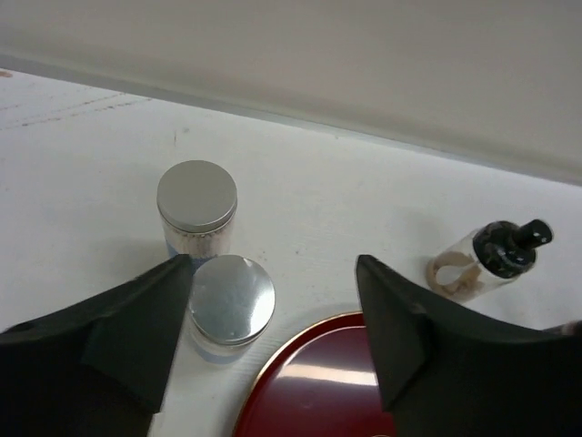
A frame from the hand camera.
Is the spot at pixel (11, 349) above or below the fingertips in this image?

In the image, the spot at pixel (11, 349) is below the fingertips.

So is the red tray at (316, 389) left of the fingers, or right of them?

The red tray at (316, 389) lies to the gripper's right.

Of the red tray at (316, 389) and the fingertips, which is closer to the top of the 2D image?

The fingertips are closer to the top edge than the red tray at (316, 389).

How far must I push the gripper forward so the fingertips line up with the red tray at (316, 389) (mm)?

The approach-axis offset between the TCP and the red tray at (316, 389) is 14 millimetres.

